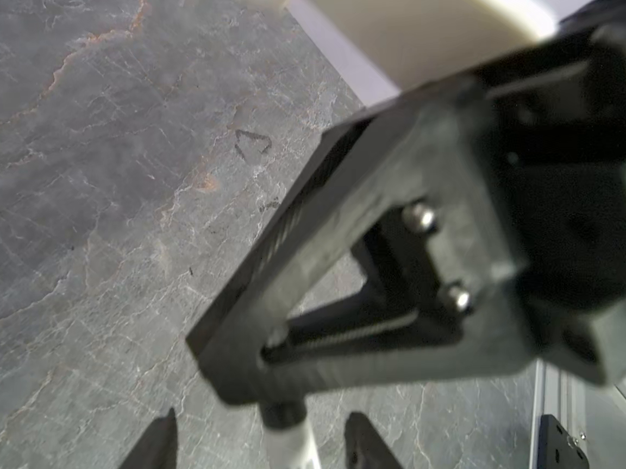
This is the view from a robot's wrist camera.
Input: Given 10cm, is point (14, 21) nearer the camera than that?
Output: no
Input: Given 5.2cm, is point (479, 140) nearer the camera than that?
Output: no
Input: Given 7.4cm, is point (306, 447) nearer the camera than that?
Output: no
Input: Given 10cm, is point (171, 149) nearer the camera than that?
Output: no
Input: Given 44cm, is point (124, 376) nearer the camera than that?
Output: yes
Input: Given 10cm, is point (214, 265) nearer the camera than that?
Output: no
